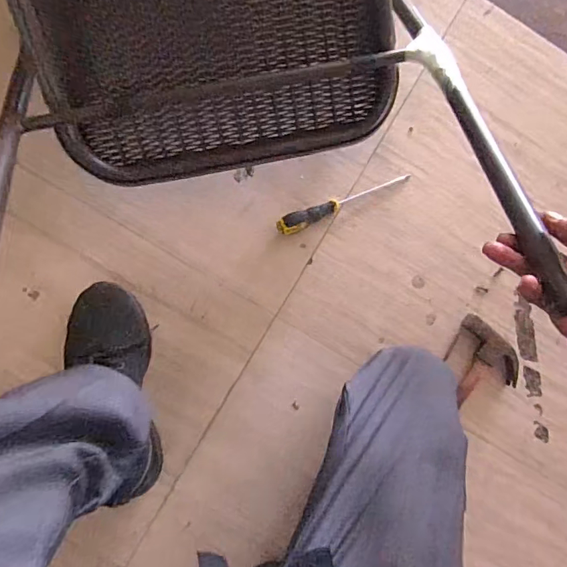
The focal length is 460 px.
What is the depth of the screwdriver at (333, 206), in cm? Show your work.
Edge pixels: (276, 223), (409, 178)
Physical span parallel to the image plane ≈ 20.2 cm
Apparent span = √((409 - 276)² + (223 - 178)²) = 140 px
Depth = focal length × physical span / apparent span = 460 × 20.2 / 140 = 66.4 cm
